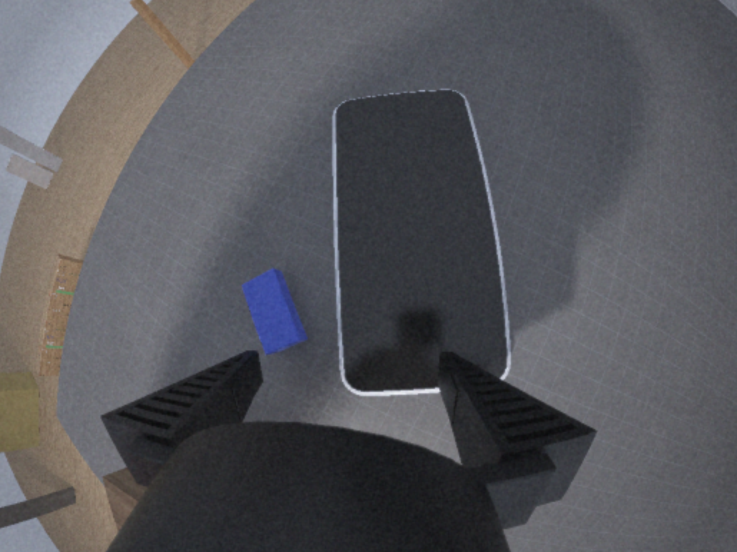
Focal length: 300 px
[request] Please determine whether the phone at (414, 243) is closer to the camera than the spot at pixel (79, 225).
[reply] Yes.
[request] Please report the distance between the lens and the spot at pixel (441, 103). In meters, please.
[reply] The spot at pixel (441, 103) is at a depth of 0.134 m.
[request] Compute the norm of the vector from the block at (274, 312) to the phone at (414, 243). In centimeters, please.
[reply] The 3D distance between the block at (274, 312) and the phone at (414, 243) comes to 6.7 cm.
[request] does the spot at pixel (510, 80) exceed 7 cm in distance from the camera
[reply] Yes.
